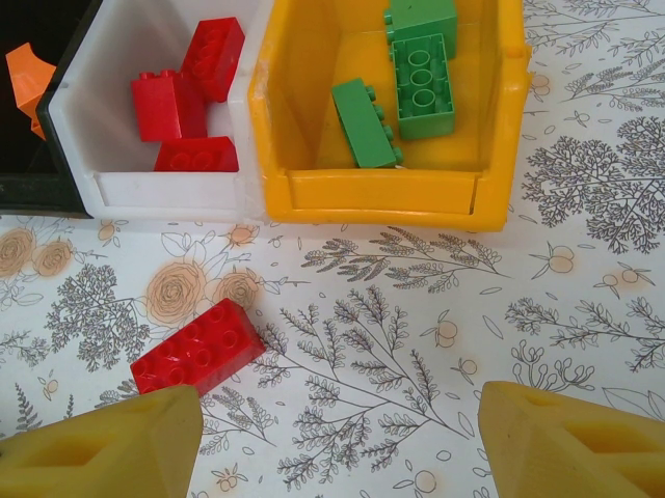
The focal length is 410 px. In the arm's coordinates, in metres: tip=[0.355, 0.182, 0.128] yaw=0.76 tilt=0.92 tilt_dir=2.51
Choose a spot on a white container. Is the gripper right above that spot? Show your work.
White container: at (135, 36)
Spot straight below the gripper: (395, 424)
Error right in the picture ~ -0.144 m
Error up in the picture ~ 0.236 m
Picture right, in the arm's axes = (cos(yaw), sin(yaw)) = (cos(0.76), sin(0.76)) = (0.725, 0.689)
Picture up, in the arm's axes = (-sin(yaw), cos(yaw)) = (-0.689, 0.725)
Move = error right * picture right + error up * picture up = -0.144 * (0.725, 0.689) + 0.236 * (-0.689, 0.725) = (-0.267, 0.072) m
New position = tip + move = (0.355, 0.182) + (-0.267, 0.072) = (0.088, 0.254) m
Distance to move = sqrt((-0.267)**2 + 0.072**2) = 0.277 m
Lined up (within 0.02 m)? 0.277 >= 0.02, so no
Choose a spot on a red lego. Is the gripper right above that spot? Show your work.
Red lego: at (202, 355)
Spot straight below the gripper: (395, 424)
Error right in the picture ~ -0.093 m
Error up in the picture ~ 0.034 m
Picture right, in the arm's axes = (cos(yaw), sin(yaw)) = (cos(0.76), sin(0.76)) = (0.725, 0.689)
Picture up, in the arm's axes = (-sin(yaw), cos(yaw)) = (-0.689, 0.725)
Move = error right * picture right + error up * picture up = -0.093 * (0.725, 0.689) + 0.034 * (-0.689, 0.725) = (-0.091, -0.039) m
New position = tip + move = (0.355, 0.182) + (-0.091, -0.039) = (0.264, 0.143) m
Distance to move = sqrt((-0.091)**2 + (-0.039)**2) = 0.099 m
Lined up (within 0.02 m)? 0.099 >= 0.02, so no
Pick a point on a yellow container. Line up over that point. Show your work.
Yellow container: at (322, 44)
Spot straight below the gripper: (395, 424)
Error right in the picture ~ -0.023 m
Error up in the picture ~ 0.223 m
Picture right, in the arm's axes = (cos(yaw), sin(yaw)) = (cos(0.76), sin(0.76)) = (0.725, 0.689)
Picture up, in the arm's axes = (-sin(yaw), cos(yaw)) = (-0.689, 0.725)
Move = error right * picture right + error up * picture up = -0.023 * (0.725, 0.689) + 0.223 * (-0.689, 0.725) = (-0.170, 0.146) m
New position = tip + move = (0.355, 0.182) + (-0.170, 0.146) = (0.185, 0.328) m
Distance to move = sqrt((-0.170)**2 + 0.146**2) = 0.224 m
Lined up before the move (within 0.02 m)? 0.224 >= 0.02, so no
